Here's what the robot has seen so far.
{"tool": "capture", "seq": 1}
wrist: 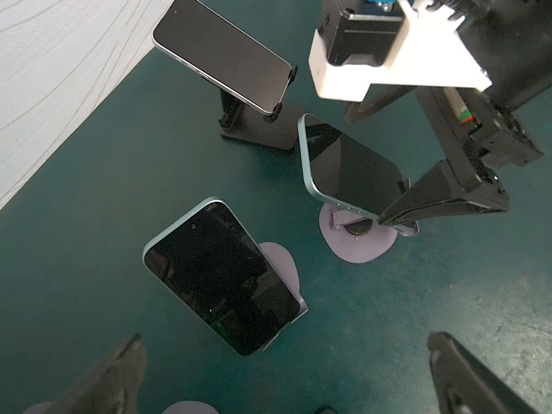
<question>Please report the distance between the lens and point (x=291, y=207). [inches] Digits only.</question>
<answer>14.9</answer>
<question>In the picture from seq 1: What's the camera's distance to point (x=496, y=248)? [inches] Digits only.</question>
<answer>12.3</answer>
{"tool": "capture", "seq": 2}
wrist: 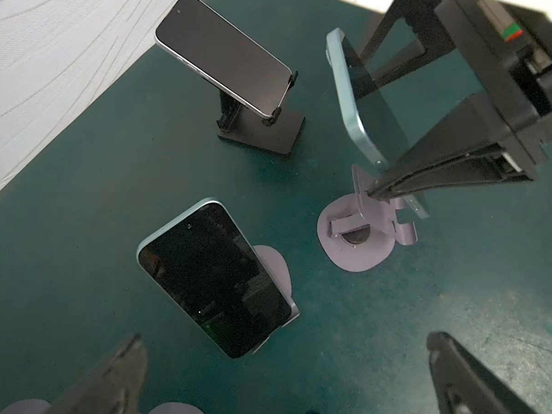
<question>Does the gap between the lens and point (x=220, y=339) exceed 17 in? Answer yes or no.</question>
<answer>no</answer>
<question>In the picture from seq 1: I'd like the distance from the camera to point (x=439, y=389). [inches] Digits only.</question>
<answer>3.7</answer>
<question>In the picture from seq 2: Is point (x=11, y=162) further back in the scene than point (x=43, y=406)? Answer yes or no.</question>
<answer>yes</answer>
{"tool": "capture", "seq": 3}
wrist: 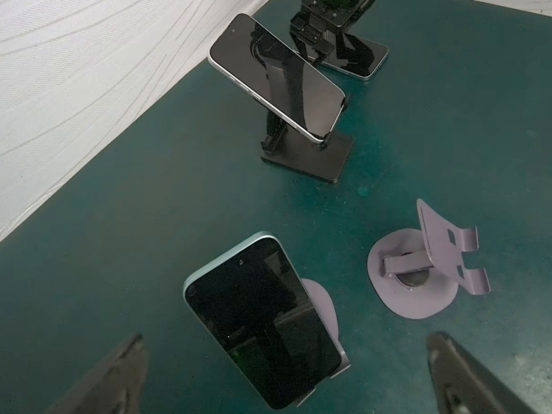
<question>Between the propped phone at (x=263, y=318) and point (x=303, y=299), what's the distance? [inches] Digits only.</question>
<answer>1.3</answer>
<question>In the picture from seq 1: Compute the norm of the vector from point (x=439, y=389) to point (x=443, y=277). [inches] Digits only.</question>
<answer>10.0</answer>
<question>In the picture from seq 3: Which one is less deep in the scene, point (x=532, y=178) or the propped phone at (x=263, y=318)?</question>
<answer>propped phone at (x=263, y=318)</answer>
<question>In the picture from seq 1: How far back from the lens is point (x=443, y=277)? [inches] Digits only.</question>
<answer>12.4</answer>
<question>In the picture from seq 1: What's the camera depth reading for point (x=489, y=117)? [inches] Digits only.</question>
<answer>6.0</answer>
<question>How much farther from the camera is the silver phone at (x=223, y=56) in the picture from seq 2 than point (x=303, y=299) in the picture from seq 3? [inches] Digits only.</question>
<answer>3.7</answer>
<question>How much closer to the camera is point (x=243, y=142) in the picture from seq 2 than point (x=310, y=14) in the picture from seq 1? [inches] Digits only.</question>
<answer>2.8</answer>
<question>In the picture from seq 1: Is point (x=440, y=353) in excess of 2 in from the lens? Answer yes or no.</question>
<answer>yes</answer>
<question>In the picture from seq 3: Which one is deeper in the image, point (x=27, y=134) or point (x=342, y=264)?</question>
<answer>point (x=27, y=134)</answer>
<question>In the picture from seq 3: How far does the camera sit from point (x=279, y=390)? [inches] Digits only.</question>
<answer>10.3</answer>
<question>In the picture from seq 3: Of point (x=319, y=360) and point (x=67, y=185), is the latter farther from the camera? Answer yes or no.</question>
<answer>yes</answer>
